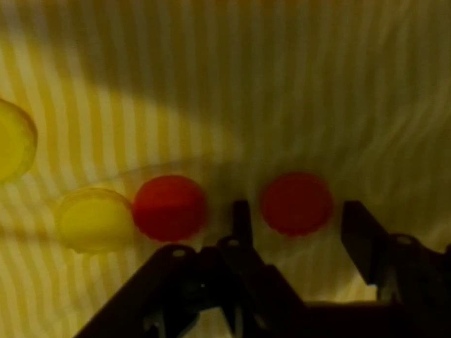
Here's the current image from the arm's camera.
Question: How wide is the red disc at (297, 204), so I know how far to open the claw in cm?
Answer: 3.0

